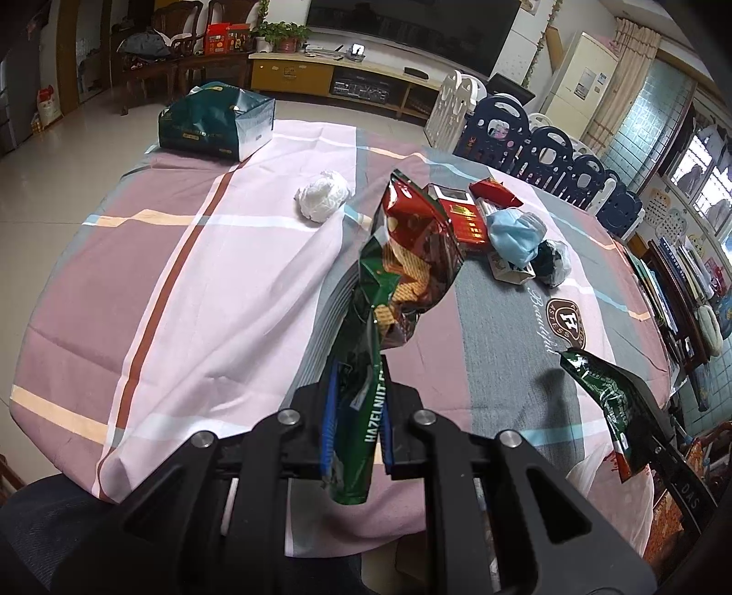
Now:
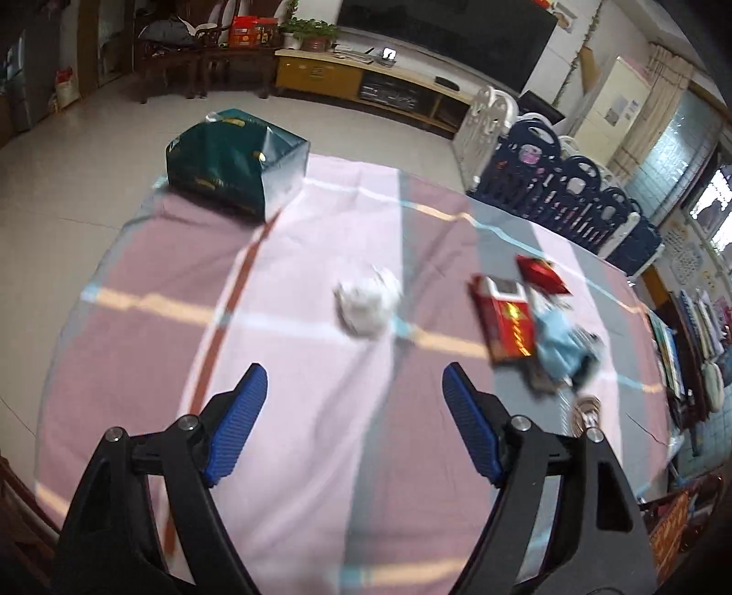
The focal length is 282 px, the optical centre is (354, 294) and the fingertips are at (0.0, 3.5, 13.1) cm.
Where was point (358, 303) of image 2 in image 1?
[311, 193]
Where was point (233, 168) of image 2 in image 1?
[213, 121]
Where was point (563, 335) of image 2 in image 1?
[512, 221]
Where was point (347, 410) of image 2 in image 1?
[301, 266]
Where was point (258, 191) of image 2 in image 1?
[233, 134]
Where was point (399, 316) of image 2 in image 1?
[348, 204]
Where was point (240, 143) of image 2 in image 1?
[219, 102]
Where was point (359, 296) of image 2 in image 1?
[311, 187]
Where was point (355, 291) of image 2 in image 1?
[308, 186]
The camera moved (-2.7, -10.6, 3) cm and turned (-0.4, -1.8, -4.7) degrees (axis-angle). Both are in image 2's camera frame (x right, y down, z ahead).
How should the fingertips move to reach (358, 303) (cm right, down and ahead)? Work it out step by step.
Same point in image 1: (311, 193)
Lens distortion: small
With the camera's turn undone = (311, 193) rotated by (0.4, 1.8, 4.7) degrees = (328, 188)
Disparity in y = 188 − 303 = -115 px
Pixels from centre = 188 − 294 = -106 px
Depth = (focal length × move down − pixels from centre × move ahead) / disparity = (282 × (-10.6) − (-106) × 3) / (-115) = (-2989.2 − (-318)) / (-115) = -2671.2 / (-115) = 23.2 cm
Right of the camera = (x − centre x) × depth / focal length = (358 − 354) × 23.2 / 282 = 0.3 cm
Down from the camera = (y − centre y) × depth / focal length = (303 − 294) × 23.2 / 282 = 0.7 cm
From the fingertips = (right, down, depth) − fingertips = (0.3, 0.7, 23.2) − (0.0, 3.5, 13.1) = (0.3, -2.8, 10.1) cm
Would the fingertips close on that exact spot? no
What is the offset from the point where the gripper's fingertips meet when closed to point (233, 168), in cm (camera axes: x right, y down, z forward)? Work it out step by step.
Same point in image 1: (213, 121)
Lens distortion: too large to triangulate
Estimated depth ≈ 24.4 cm
Right of the camera ≈ -12.2 cm
Down from the camera ≈ -12.6 cm
From the fingertips = (right, down, depth) − fingertips = (-12.2, -12.6, 24.4) − (0.0, 3.5, 13.1) = (-12.2, -16.1, 11.3) cm
Would the fingertips close on that exact spot? no
